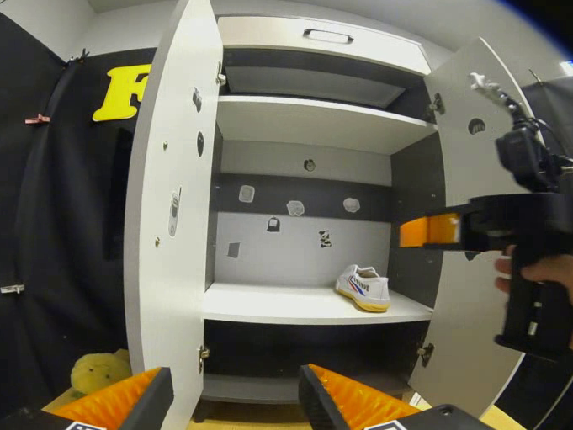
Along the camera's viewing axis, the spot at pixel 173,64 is 22.5 centimeters out.
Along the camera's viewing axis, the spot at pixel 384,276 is 74.2 centimeters out.
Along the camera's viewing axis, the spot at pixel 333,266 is 72.7 centimeters out.
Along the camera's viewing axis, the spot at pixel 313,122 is 58.5 centimeters out.
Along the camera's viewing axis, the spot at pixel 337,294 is 61.5 centimeters out.
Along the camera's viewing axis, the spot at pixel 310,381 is 11.8 centimeters out.
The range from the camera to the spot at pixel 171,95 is 23.4 centimeters.
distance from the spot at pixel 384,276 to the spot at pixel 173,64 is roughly 75.7 centimeters
